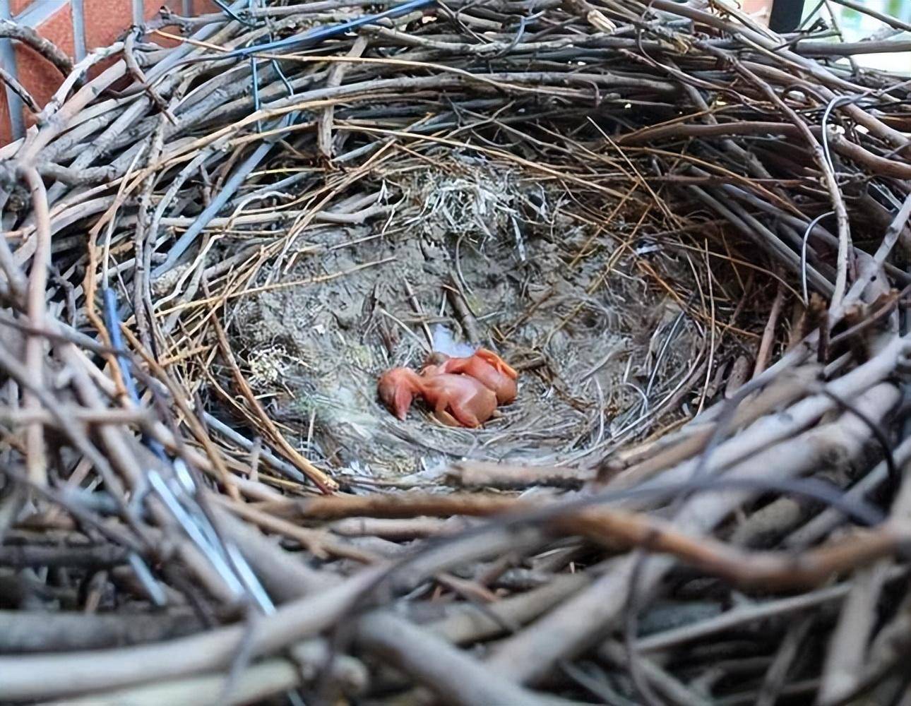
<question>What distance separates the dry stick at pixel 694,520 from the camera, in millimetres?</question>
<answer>399 millimetres</answer>
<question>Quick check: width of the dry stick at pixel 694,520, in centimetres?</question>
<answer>1.1 centimetres</answer>
